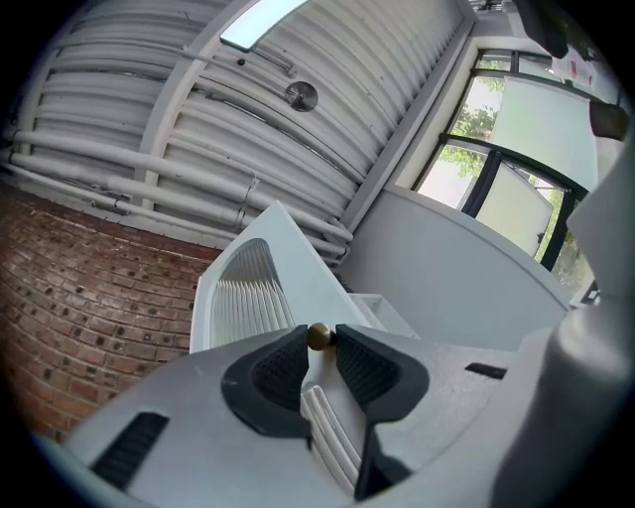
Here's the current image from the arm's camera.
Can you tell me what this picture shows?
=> A gripper with two dark fingers is at a small brass-coloured round object in front of a white ribbed structure, with a brick wall, a white ribbed ceiling and windows in the background.
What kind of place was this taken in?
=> Indoors, in a room with a brick wall and exposed ceiling pipes.
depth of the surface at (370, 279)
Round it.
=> 141 cm
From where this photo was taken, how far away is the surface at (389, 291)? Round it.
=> 124 cm
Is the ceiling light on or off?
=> It looks on.
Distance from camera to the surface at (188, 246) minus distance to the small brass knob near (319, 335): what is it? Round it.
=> 71 cm
